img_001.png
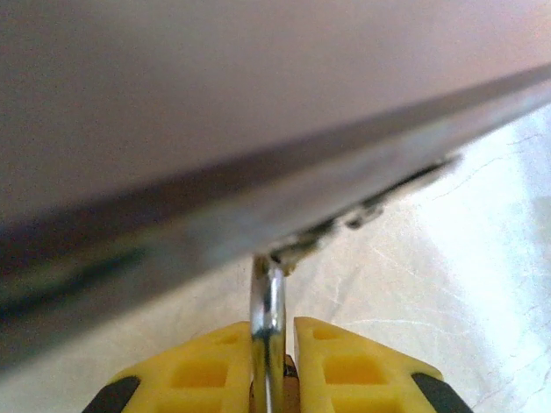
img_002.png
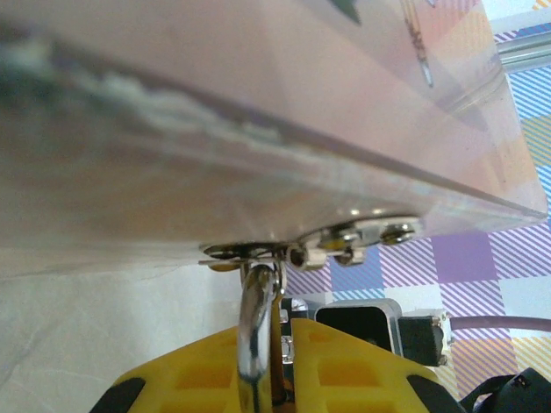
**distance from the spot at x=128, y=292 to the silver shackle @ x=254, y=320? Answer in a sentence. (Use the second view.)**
The distance of the spot at x=128, y=292 from the silver shackle @ x=254, y=320 is about 6.3 inches.

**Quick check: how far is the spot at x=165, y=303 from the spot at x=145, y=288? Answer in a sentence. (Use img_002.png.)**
The segment joining the spot at x=165, y=303 and the spot at x=145, y=288 has a length of 1.0 inches.

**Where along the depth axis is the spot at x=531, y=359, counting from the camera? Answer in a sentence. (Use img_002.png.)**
Relative to the camera, the spot at x=531, y=359 sits at a depth of 20.3 inches.

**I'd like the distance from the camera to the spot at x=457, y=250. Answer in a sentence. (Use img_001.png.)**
The depth of the spot at x=457, y=250 is 6.6 inches.

